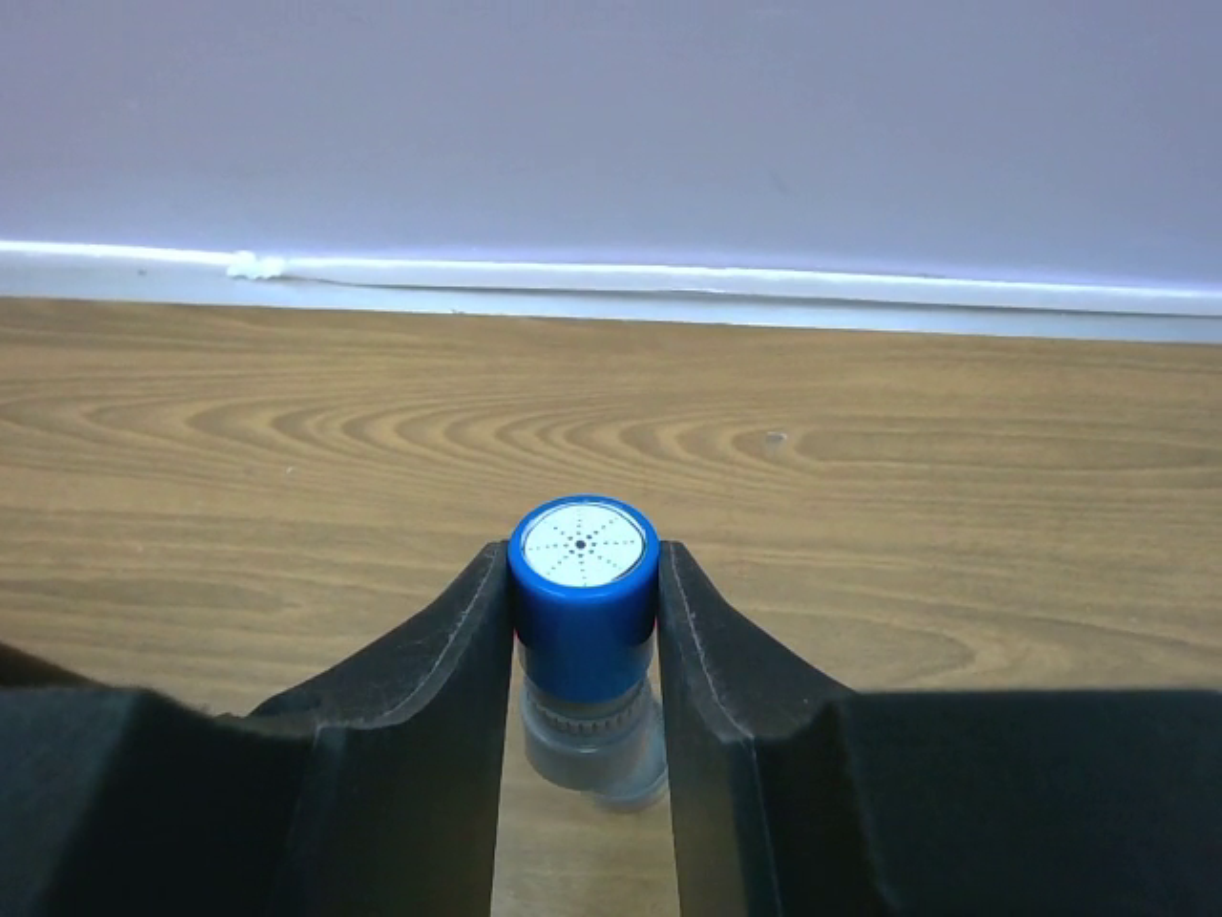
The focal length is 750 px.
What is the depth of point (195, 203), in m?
0.347
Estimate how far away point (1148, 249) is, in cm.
31.0
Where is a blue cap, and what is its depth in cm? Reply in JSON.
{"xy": [583, 553], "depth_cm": 13.2}
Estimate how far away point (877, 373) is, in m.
0.295
